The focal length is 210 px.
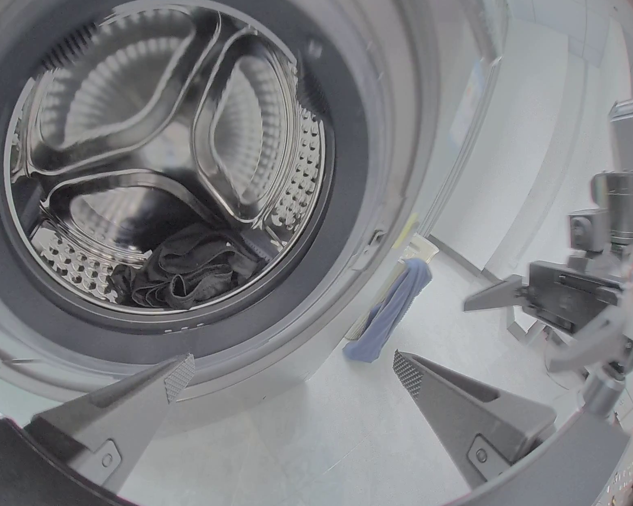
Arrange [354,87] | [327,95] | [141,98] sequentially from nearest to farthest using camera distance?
[354,87] → [327,95] → [141,98]

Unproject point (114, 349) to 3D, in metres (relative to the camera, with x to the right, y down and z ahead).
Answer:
(-0.184, 0.092, 0.132)

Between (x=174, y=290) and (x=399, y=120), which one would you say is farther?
(x=174, y=290)

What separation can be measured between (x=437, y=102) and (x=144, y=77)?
1.225 feet

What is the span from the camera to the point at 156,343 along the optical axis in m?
0.175

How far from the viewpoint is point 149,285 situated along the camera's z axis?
0.221 meters

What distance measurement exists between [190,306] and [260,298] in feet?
0.287

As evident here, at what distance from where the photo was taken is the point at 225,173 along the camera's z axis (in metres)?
0.360

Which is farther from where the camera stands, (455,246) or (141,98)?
(455,246)

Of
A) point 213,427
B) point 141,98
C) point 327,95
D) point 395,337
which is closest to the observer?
point 327,95

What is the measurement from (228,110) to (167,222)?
0.235m

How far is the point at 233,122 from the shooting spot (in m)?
0.316

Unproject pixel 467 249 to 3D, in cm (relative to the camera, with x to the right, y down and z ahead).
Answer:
(155.5, -3.4, 195.3)

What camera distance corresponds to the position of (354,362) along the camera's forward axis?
636 mm

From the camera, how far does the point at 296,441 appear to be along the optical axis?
1.252 ft

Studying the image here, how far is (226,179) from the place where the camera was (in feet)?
1.210

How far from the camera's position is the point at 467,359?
0.830m

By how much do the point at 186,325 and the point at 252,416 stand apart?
0.342m

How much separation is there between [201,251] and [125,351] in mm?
152

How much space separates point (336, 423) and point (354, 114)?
61.7cm

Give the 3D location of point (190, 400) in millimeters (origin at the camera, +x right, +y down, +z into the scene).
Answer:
(-163, 203, 218)

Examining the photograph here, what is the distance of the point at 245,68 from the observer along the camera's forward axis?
27.5 cm

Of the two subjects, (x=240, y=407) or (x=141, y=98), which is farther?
(x=240, y=407)
